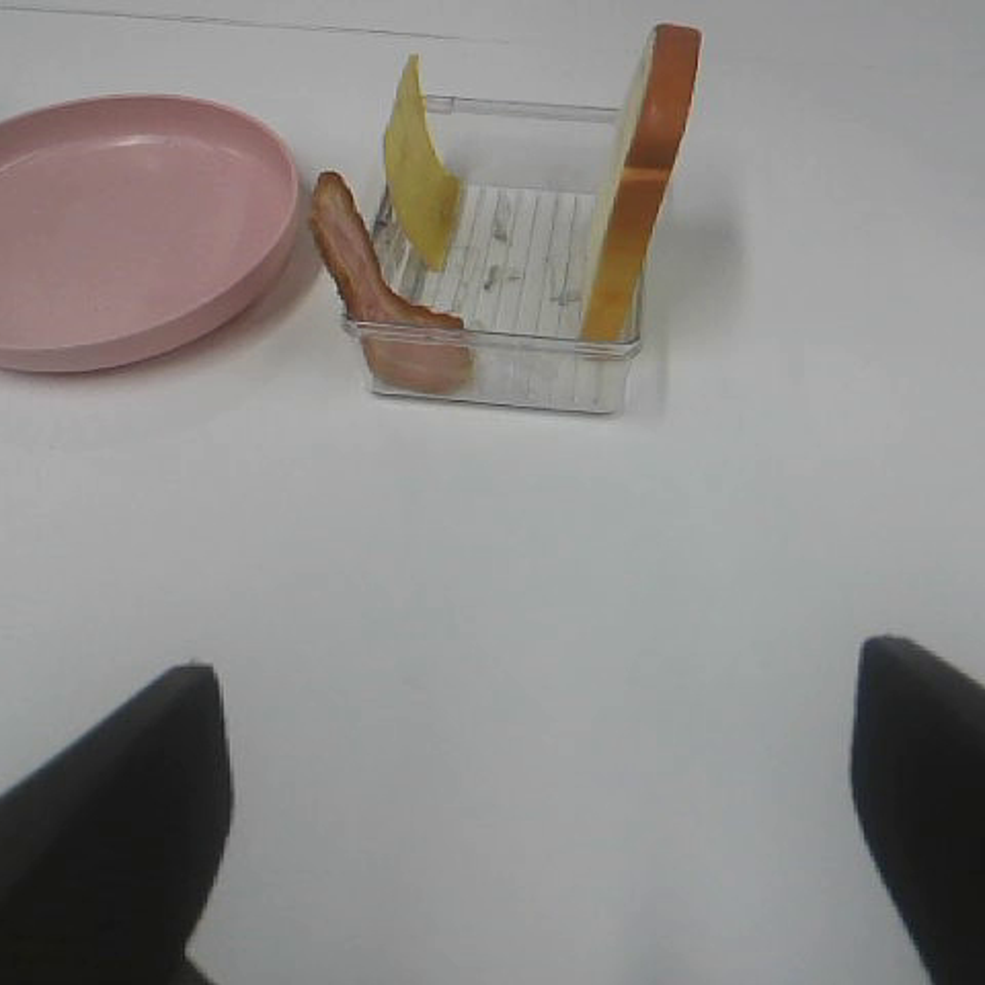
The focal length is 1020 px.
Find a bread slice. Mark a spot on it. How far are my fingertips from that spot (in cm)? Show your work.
Where the fingertips would meet: at (527, 722), depth ≈ 12.0 cm
Bread slice: at (655, 113), depth ≈ 40.7 cm
Forward = object depth - fingertip depth = 40.7 - 12.0 = 28.7 cm
Right of the fingertips ≈ 5.1 cm
Down from the fingertips ≈ -16.6 cm
Straight-line distance = √(forward² + right² + down²) = √(28.7² + 5.1² + (-16.6)²) = 33.5 cm
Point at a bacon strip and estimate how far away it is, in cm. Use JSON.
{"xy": [427, 368], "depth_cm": 46.3}
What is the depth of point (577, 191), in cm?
58.6
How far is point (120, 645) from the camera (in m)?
0.40
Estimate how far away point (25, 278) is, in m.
0.53
